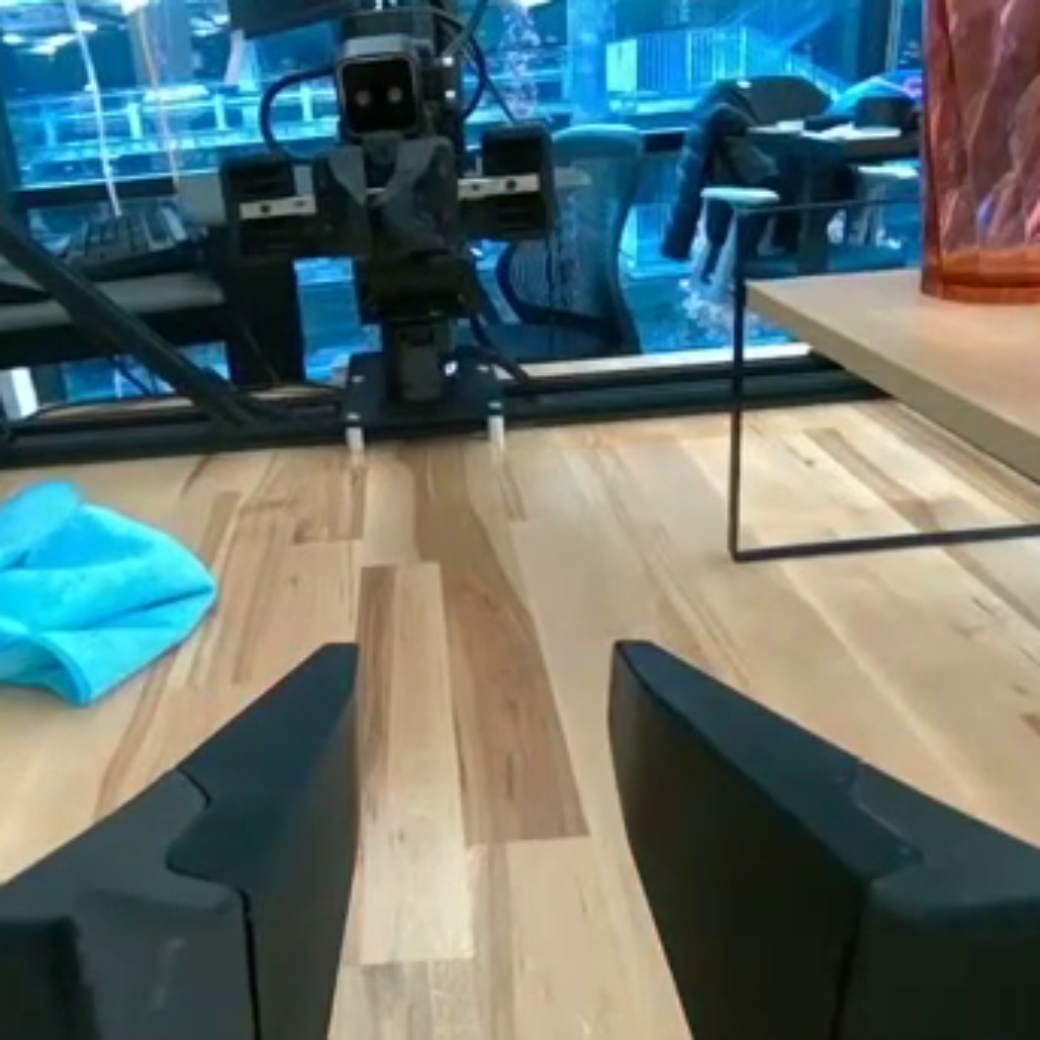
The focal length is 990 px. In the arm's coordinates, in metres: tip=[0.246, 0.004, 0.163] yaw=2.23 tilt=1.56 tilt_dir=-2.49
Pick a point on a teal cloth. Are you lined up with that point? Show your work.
Teal cloth: at (65, 592)
Going straight down, the gripper lands: below the picture
Error right in the picture ≈ -0.188 m
Error up in the picture ≈ 0.347 m
Picture right, in the arm's axes = (cos(yaw), sin(yaw)) = (cos(2.23), sin(2.23)) = (-0.612, 0.790)
Picture up, in the arm's axes = (-sin(yaw), cos(yaw)) = (-0.790, -0.612)
Move = error right × picture right + error up × picture up = -0.188 × (-0.612, 0.790) + 0.347 × (-0.790, -0.612) = (-0.159, -0.361) m
Goal = tip + move = (0.246, 0.004) + (-0.159, -0.361) = (0.087, -0.357) m
Distance to move = √((-0.159)² + (-0.361)²) = 0.394 m
Lined up (within 0.02 m)? 0.394 ≥ 0.02, so no
